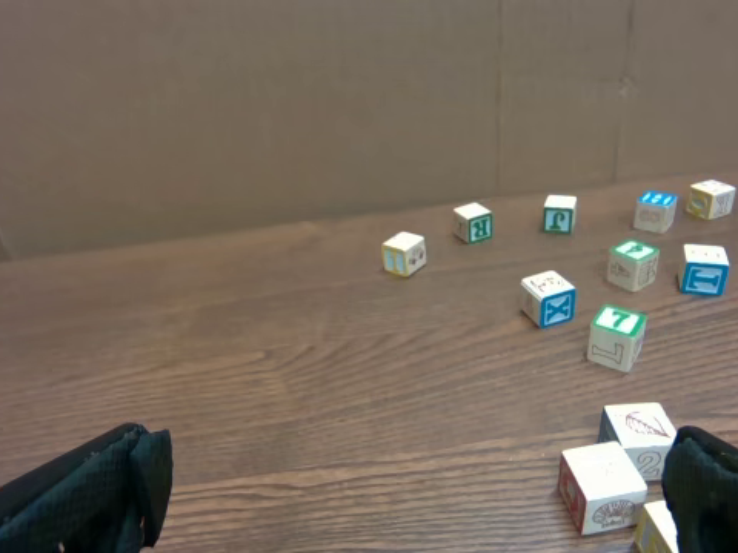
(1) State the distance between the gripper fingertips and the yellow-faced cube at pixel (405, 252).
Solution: 37.1cm
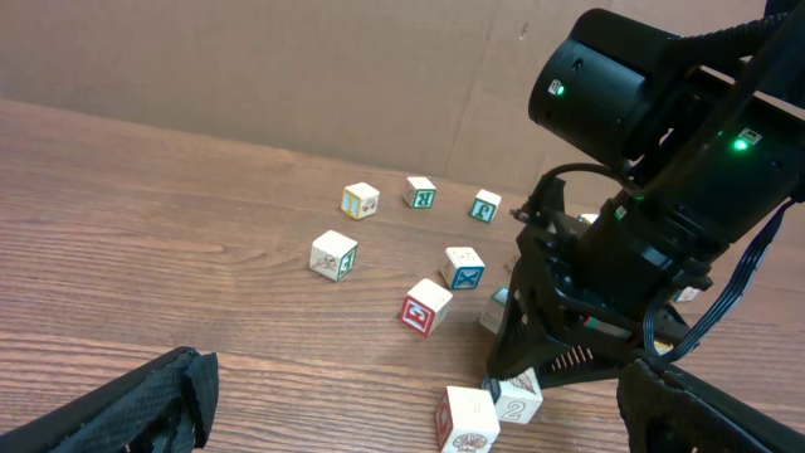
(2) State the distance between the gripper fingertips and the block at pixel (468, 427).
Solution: 17.4cm
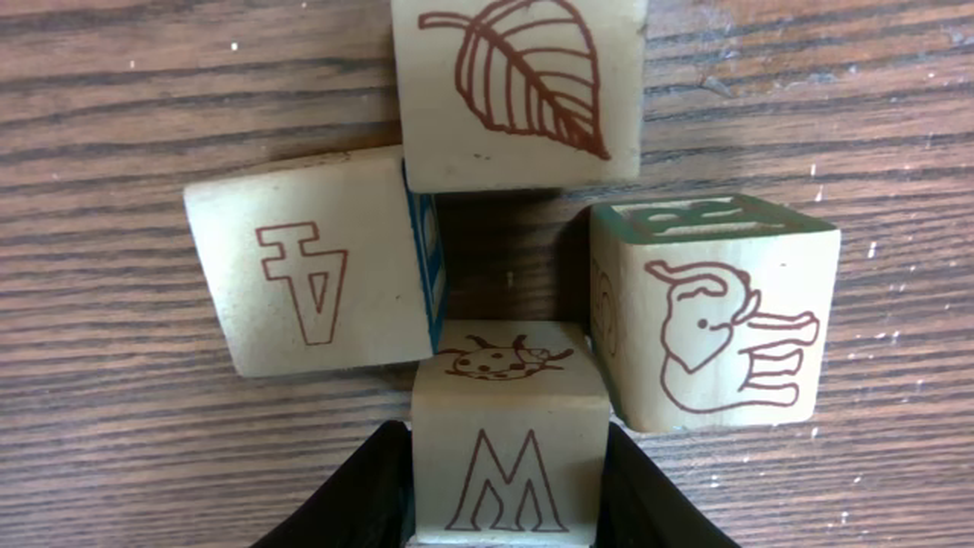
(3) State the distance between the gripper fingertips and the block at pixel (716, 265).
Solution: 5.5cm
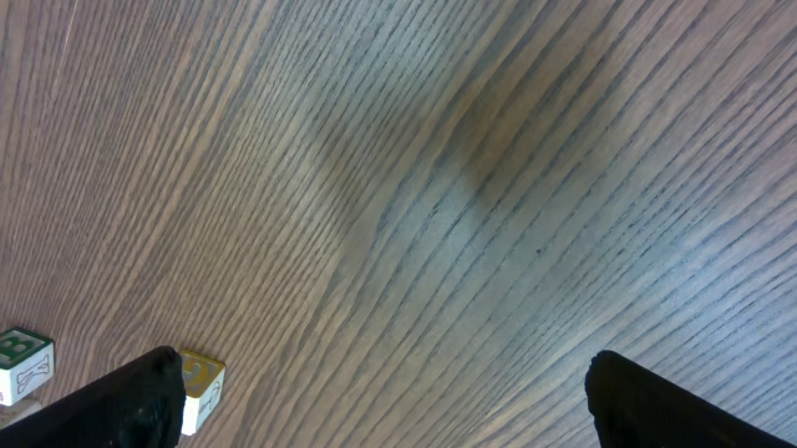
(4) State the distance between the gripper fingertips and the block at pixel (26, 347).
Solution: 29.1cm
